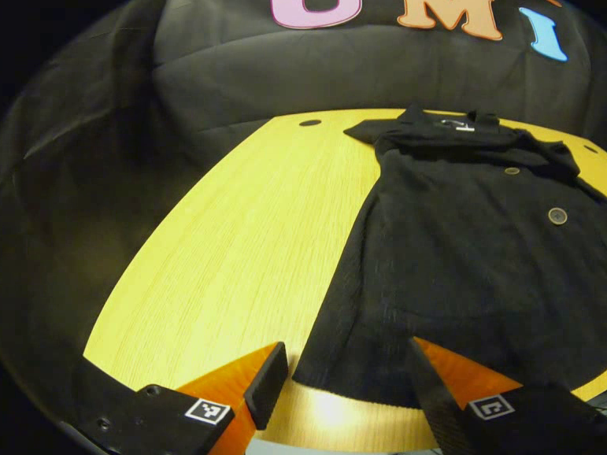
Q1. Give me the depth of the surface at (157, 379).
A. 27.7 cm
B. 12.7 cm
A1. B

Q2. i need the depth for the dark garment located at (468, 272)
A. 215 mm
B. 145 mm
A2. B

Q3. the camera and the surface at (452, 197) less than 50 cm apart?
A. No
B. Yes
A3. B

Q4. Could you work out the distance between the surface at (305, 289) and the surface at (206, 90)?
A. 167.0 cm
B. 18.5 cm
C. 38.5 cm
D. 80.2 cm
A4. D

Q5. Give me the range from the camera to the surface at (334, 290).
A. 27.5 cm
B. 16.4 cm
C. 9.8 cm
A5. B

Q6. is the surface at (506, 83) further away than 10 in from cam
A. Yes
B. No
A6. A

